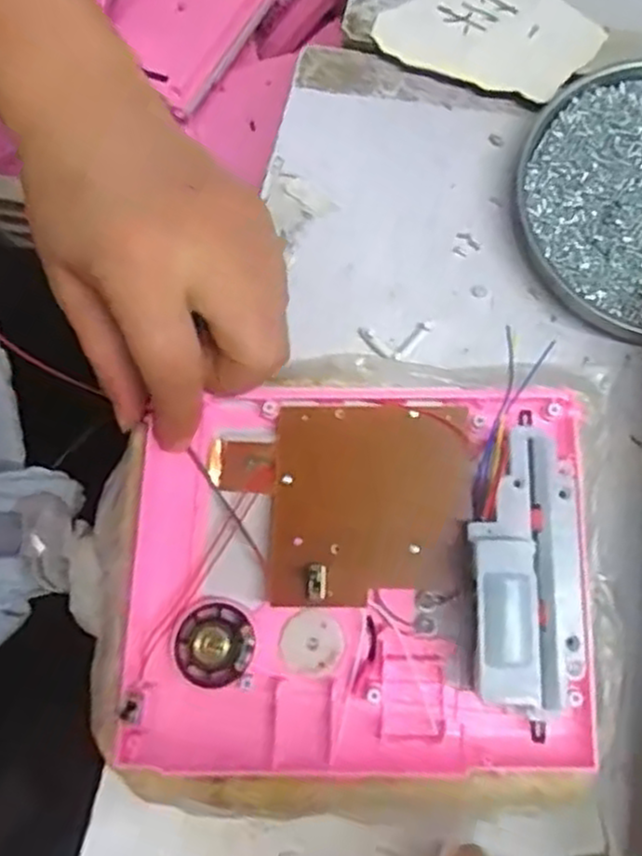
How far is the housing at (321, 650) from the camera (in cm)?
25.9
